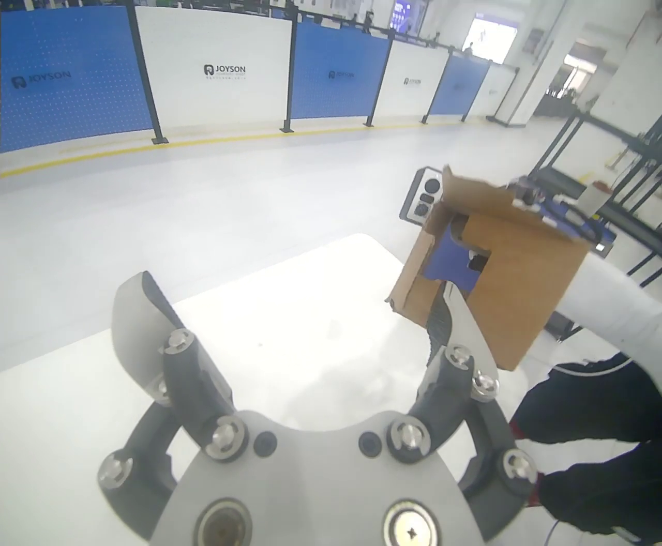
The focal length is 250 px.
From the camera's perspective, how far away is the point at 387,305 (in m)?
0.626

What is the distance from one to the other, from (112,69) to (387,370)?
305.6 centimetres

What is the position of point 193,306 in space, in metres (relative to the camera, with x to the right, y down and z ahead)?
(-0.282, 0.074, 0.537)

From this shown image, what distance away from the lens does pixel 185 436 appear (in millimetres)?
382

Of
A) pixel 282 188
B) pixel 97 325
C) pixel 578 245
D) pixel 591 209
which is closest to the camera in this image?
pixel 578 245

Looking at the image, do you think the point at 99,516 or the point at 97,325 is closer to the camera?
the point at 99,516

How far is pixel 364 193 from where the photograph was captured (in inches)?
92.90

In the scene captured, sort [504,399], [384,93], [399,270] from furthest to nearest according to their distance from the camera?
[384,93], [399,270], [504,399]

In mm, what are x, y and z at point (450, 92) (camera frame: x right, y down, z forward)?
(2151, -3020, 3975)

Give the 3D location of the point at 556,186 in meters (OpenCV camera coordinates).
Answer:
(1.182, -0.437, 1.173)

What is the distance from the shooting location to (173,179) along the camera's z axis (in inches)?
81.30

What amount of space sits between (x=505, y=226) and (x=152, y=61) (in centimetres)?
311.0

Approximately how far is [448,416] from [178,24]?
3.165 meters

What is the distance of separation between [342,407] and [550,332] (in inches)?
70.23

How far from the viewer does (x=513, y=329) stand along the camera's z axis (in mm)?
135

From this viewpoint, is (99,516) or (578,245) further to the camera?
(99,516)

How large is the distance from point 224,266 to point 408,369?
4.255ft

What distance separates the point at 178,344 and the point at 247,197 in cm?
213.9

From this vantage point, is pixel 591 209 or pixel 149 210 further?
pixel 149 210

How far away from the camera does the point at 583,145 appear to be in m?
3.615

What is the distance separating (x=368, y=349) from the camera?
0.535 metres

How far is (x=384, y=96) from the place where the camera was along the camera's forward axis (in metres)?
3.476

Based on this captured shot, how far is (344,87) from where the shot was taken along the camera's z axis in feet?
10.158
